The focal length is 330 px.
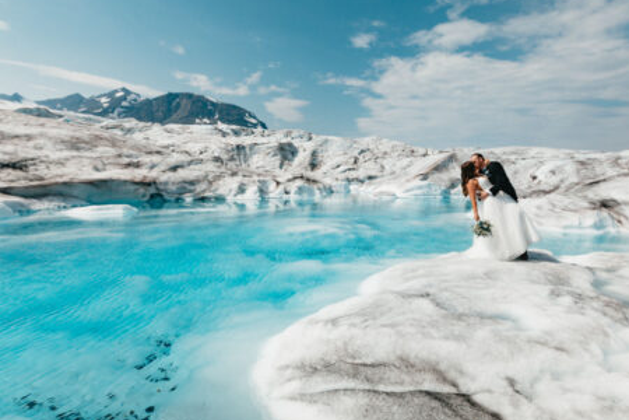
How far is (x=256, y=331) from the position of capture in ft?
22.9

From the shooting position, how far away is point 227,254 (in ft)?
50.1

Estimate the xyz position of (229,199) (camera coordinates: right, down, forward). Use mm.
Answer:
(-9506, -1329, 39425)

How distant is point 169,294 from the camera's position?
9827 millimetres

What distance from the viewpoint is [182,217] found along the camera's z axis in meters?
26.3

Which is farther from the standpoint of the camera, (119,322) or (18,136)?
(18,136)

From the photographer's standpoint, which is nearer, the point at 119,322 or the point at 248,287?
the point at 119,322

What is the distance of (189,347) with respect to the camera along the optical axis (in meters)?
6.46

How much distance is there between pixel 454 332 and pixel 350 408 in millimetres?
1610

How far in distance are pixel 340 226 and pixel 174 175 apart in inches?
879

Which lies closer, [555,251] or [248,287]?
[248,287]

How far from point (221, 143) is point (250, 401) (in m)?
63.6

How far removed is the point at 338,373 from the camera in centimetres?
393

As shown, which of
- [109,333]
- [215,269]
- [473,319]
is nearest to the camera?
[473,319]

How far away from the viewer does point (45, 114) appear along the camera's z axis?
84763 mm

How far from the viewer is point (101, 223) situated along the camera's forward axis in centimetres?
2271

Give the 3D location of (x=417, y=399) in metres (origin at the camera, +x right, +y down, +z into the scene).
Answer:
(1.06, 1.91, 3.31)

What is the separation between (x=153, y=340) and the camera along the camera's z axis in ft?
22.5

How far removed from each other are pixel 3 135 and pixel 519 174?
1955 inches

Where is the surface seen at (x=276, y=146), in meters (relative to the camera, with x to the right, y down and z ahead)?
(-7.40, -13.15, 67.67)

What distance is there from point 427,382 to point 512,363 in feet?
3.16

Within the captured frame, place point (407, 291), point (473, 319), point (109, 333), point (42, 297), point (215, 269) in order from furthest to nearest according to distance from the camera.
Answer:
point (215, 269)
point (42, 297)
point (109, 333)
point (407, 291)
point (473, 319)

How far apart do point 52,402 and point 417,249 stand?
42.0 ft
